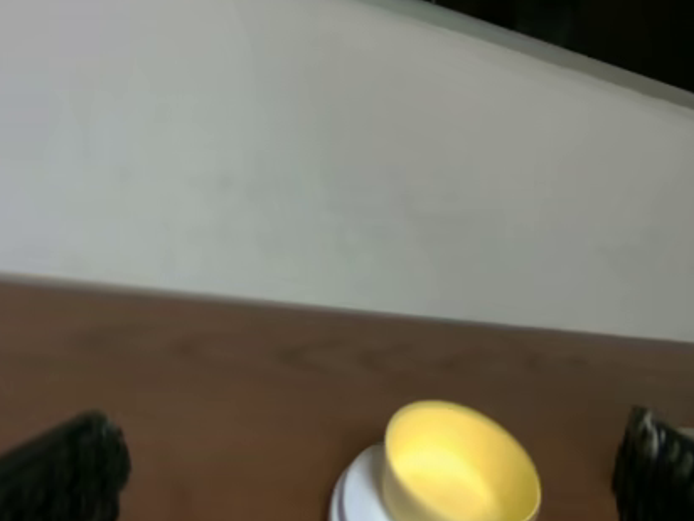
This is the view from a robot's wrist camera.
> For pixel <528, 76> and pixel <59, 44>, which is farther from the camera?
pixel <528, 76>
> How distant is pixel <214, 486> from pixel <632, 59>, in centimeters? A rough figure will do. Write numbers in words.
seventy-five centimetres
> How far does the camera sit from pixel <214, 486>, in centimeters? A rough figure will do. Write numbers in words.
forty-three centimetres
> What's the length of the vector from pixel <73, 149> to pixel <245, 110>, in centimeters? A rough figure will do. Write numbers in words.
seventeen centimetres
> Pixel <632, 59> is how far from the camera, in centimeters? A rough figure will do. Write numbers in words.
seventy-five centimetres
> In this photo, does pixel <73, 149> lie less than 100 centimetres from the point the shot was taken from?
yes
